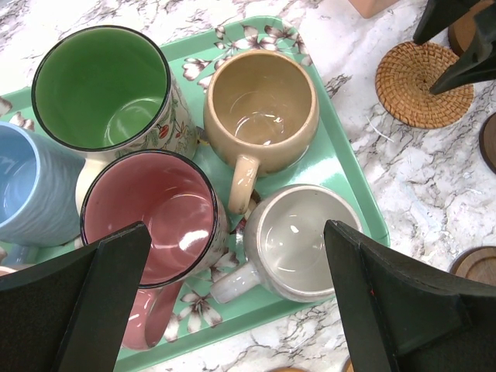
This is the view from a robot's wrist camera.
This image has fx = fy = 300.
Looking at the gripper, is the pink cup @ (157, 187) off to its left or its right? left
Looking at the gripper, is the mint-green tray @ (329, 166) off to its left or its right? right
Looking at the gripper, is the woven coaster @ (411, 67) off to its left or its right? right
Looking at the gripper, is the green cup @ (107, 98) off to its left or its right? left
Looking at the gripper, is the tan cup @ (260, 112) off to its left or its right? right
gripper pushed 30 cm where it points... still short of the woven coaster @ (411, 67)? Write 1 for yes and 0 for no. 0
